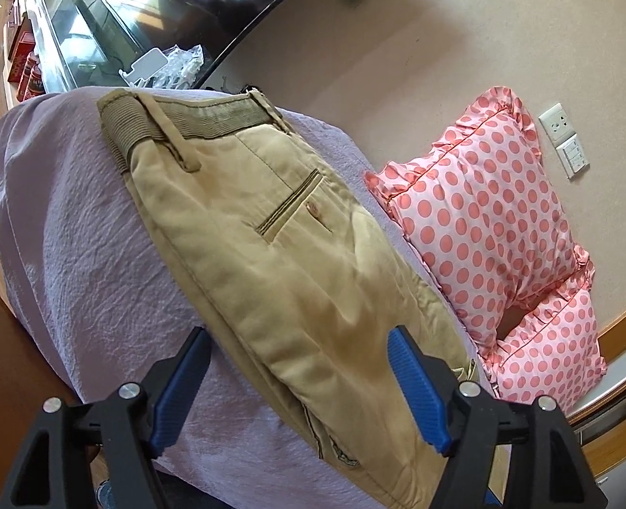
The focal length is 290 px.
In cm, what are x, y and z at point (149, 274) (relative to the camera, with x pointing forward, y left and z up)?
(11.6, 7.2, -0.9)

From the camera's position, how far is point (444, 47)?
522mm

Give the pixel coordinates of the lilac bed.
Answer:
(77,251)

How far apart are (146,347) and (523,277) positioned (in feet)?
2.360

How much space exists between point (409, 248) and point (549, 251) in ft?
1.268

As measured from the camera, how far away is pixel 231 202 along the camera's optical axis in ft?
0.446

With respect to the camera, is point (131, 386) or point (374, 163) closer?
point (131, 386)

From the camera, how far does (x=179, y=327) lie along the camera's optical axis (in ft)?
0.396

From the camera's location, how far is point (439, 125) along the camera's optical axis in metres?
0.600

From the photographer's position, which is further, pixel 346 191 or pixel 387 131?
pixel 387 131

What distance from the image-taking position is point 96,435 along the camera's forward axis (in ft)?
0.171

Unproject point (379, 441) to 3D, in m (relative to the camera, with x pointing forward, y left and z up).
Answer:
(0.114, -0.032, -0.086)

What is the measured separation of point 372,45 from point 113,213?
28.29 inches

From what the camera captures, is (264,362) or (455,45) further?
(455,45)

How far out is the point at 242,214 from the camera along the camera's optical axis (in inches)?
5.38

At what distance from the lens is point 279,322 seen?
0.104 meters

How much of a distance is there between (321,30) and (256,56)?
194 millimetres

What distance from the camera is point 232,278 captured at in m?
0.102
